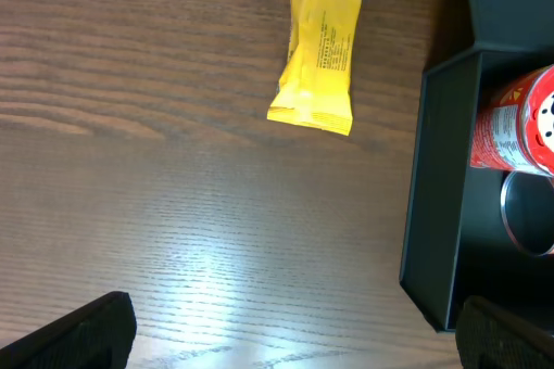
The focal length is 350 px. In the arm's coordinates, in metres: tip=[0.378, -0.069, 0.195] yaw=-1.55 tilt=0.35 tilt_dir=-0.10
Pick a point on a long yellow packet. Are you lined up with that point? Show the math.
Long yellow packet: pixel (311, 104)
Where the gripper would land: (281, 201)
Gap right in the picture ~ 0.021 m
Gap up in the picture ~ 0.078 m
Picture right, in the arm's axes = (cos(yaw), sin(yaw)) = (cos(-1.55), sin(-1.55)) = (0.021, -1.000)
Picture up, in the arm's axes = (-sin(yaw), cos(yaw)) = (1.000, 0.021)
Move = gap right * picture right + gap up * picture up = 0.021 * (0.021, -1.000) + 0.078 * (1.000, 0.021) = (0.078, -0.019) m
Target = tip + move = (0.378, -0.069) + (0.078, -0.019) = (0.456, -0.088) m
Length of the move = sqrt(0.078**2 + (-0.019)**2) = 0.080 m
Lined up (within 0.02 m)? 0.080 >= 0.02, so no
